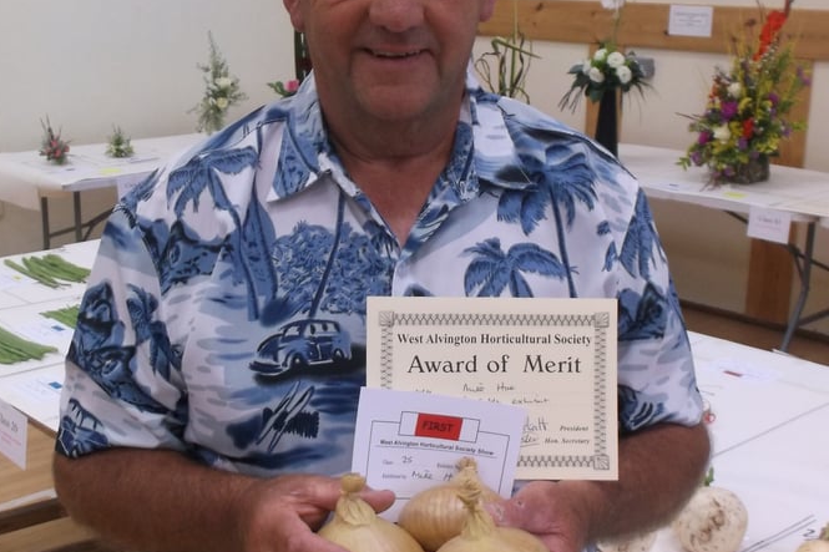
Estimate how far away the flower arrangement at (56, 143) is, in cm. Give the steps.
Edge pixels: (48, 117), (46, 160)
Actual size ~ 19.1 cm
Size in pixels = sqrt((48 - 46)**2 + (160 - 117)**2) = 43 px
Focal length ~ 1090 px
Depth = focal length * actual size / size in pixels = 1090 * 19.1 / 43 = 484.2 cm
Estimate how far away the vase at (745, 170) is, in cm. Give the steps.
Edge pixels: (727, 181), (769, 165)
Actual size ~ 17.9 cm
Size in pixels = sqrt((769 - 727)**2 + (181 - 165)**2) = 45 px
Depth = focal length * actual size / size in pixels = 1090 * 17.9 / 45 = 433.6 cm
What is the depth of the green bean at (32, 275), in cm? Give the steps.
Edge pixels: (4, 260), (58, 287)
Actual size ~ 17.6 cm
Size in pixels = sqrt((58 - 4)**2 + (287 - 260)**2) = 60 px
Depth = focal length * actual size / size in pixels = 1090 * 17.6 / 60 = 319.7 cm
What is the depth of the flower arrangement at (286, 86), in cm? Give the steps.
Edge pixels: (268, 87), (300, 83)
Actual size ~ 13.3 cm
Size in pixels = sqrt((300 - 268)**2 + (87 - 83)**2) = 32 px
Depth = focal length * actual size / size in pixels = 1090 * 13.3 / 32 = 453.0 cm
